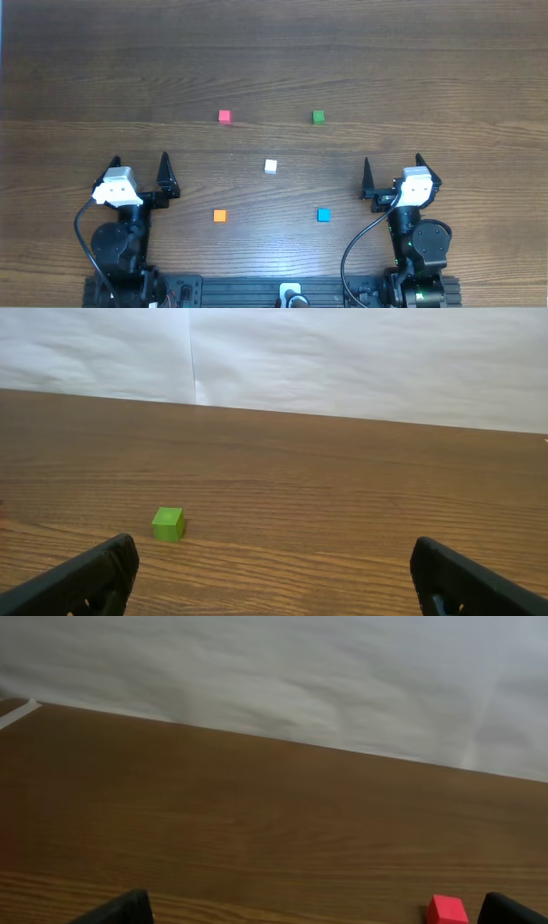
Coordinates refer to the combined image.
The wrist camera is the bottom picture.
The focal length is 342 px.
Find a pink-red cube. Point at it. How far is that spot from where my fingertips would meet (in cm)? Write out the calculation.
Where the fingertips would meet: pixel (311, 913), depth ≈ 9.6 cm
Pink-red cube: pixel (447, 915), depth ≈ 29.6 cm
Ahead = object depth - fingertip depth = 29.6 - 9.6 = 20.0 cm
Right of the fingertips ≈ 12.0 cm
Down from the fingertips ≈ 7.6 cm
Total distance = sqrt(ahead^2 + right^2 + down^2) = sqrt(20.0^2 + 12.0^2 + 7.6^2) = 24.5 cm
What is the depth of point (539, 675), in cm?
55.7
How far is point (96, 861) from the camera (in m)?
0.326
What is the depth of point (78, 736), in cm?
54.5
